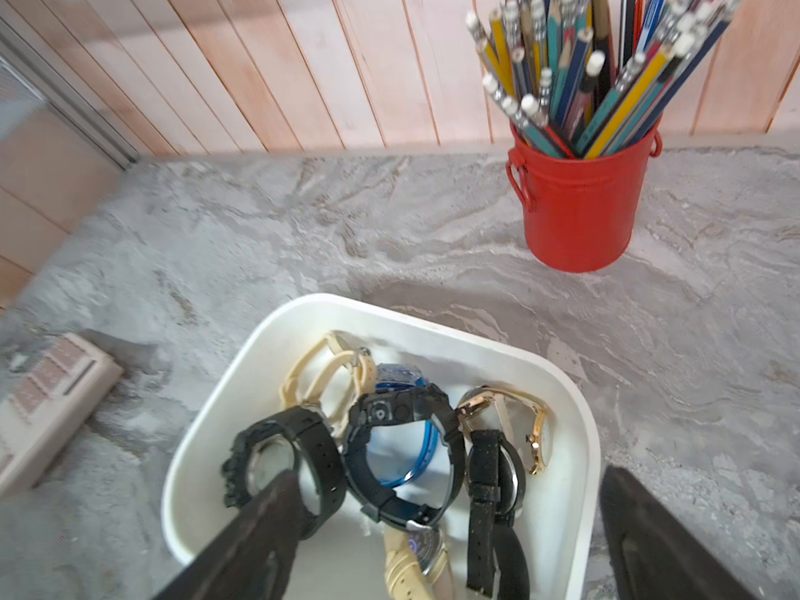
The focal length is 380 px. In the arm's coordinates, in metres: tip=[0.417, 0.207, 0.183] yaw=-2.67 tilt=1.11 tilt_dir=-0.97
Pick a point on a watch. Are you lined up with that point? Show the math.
Watch: at (418, 403)
Going straight down, the gripper lands at: (518, 536)
Error right in the image ≈ -0.051 m
Error up in the image ≈ 0.059 m
Image right, in the arm's axes = (cos(yaw), sin(yaw)) = (cos(-2.67), sin(-2.67)) = (-0.891, -0.454)
Image up, in the arm's axes = (-sin(yaw), cos(yaw)) = (0.454, -0.891)
Move = error right × image right + error up × image up = -0.051 × (-0.891, -0.454) + 0.059 × (0.454, -0.891) = (0.072, -0.029) m
New position = tip + move = (0.417, 0.207) + (0.072, -0.029) = (0.489, 0.178) m
Length of the move = √(0.072² + (-0.029)²) = 0.078 m
Lined up (within 0.02 m)? 0.078 ≥ 0.02, so no
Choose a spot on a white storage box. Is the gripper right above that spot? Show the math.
White storage box: at (355, 558)
Going straight down, the gripper lands at: (518, 536)
Error right in the image ≈ -0.110 m
Error up in the image ≈ -0.010 m
Image right, in the arm's axes = (cos(yaw), sin(yaw)) = (cos(-2.67), sin(-2.67)) = (-0.891, -0.454)
Image up, in the arm's axes = (-sin(yaw), cos(yaw)) = (0.454, -0.891)
Move = error right × image right + error up × image up = -0.110 × (-0.891, -0.454) + (-0.010) × (0.454, -0.891) = (0.093, 0.059) m
New position = tip + move = (0.417, 0.207) + (0.093, 0.059) = (0.510, 0.266) m
Length of the move = √(0.093² + 0.059²) = 0.110 m
Lined up (within 0.02 m)? 0.110 ≥ 0.02, so no
